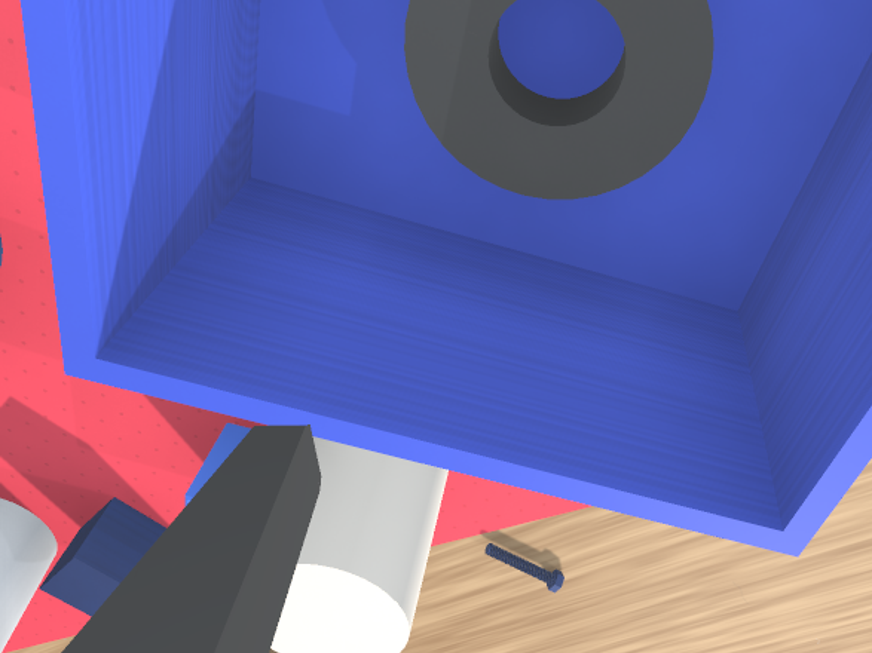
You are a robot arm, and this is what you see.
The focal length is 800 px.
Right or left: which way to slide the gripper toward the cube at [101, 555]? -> Left.
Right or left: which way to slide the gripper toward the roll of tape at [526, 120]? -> Left.
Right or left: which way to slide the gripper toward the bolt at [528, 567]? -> Left.
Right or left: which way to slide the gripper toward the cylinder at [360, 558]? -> Left.
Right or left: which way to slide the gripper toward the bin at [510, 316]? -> Left.
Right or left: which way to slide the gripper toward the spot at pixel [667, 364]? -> Right.
